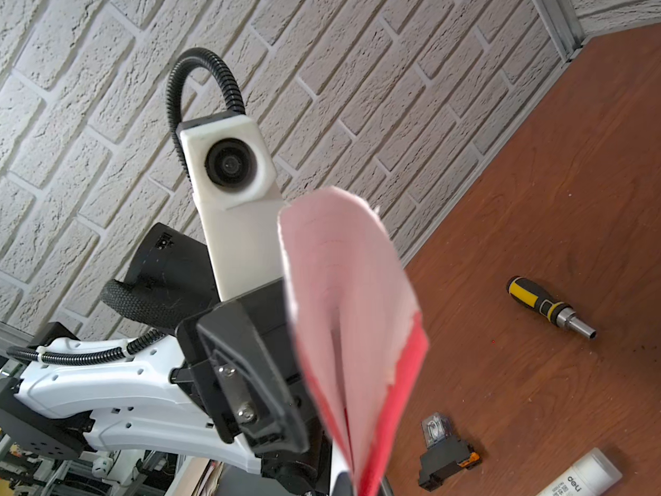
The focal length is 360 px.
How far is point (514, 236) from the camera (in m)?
0.52
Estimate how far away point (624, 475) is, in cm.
29.2
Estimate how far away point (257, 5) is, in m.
0.53
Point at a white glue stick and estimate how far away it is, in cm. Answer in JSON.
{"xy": [593, 474], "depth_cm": 28.8}
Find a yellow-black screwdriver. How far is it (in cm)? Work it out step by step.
Location: (529, 293)
Endpoints: (508, 280), (595, 336)
Size in the image = √((595 − 508)² + (336 − 280)²) = 103 px
True size ≈ 11.2 cm
Distance = focal length × true size ÷ size in the image = 360 × 11.2 ÷ 103 = 39.1 cm
